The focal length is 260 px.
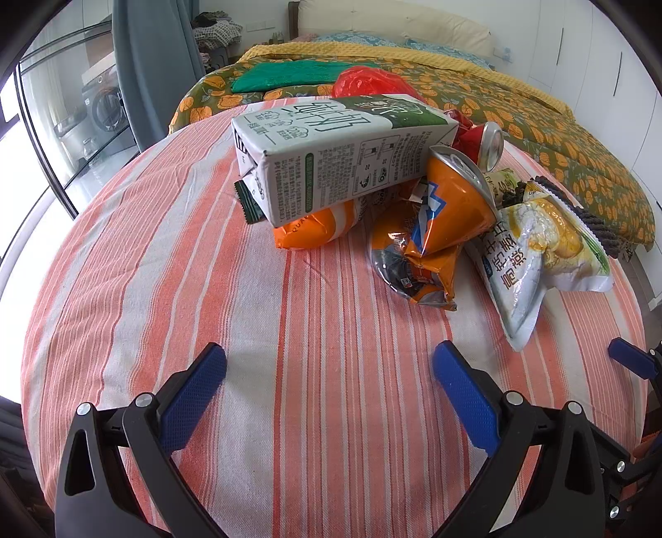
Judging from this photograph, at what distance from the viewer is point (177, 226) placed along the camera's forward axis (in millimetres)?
161

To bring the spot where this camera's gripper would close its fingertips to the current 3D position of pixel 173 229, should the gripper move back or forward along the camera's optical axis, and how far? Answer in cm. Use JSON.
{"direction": "forward", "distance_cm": 2.9}

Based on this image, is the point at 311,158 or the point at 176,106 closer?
the point at 311,158

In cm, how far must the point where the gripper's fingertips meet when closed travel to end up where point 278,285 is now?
4.1

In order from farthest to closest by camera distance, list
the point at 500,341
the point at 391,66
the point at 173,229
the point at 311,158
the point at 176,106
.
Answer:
the point at 176,106 → the point at 391,66 → the point at 173,229 → the point at 500,341 → the point at 311,158

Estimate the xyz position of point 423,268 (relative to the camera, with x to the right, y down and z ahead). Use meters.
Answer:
(0.041, -0.004, 0.107)

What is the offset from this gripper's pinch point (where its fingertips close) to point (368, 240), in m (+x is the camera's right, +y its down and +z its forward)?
(0.022, -0.056, 0.009)

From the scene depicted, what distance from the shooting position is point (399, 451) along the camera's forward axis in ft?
0.28

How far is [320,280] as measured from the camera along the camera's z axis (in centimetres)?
13.4

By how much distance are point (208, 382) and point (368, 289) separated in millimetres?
90

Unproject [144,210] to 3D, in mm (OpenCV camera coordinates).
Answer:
(-166, -61, 176)

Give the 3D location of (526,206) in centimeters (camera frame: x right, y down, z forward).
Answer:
(10.7, -3.9, 10.4)

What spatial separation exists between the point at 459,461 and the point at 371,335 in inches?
2.98

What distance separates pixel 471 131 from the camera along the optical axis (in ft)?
0.56

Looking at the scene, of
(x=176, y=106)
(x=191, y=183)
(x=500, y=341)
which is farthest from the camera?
(x=176, y=106)

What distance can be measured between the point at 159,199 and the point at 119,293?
9.8 cm

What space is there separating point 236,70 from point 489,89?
0.80 meters

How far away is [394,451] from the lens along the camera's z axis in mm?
85

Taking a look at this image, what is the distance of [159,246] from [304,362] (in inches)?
5.19

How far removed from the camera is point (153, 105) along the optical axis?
94.7 cm

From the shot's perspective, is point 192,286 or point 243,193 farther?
point 243,193

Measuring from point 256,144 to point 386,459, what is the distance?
133 millimetres

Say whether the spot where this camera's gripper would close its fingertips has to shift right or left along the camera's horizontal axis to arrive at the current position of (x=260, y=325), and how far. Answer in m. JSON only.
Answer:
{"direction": "left", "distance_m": 0.034}

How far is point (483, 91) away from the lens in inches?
20.15

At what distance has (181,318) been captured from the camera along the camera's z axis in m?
0.12

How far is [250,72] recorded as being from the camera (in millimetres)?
420
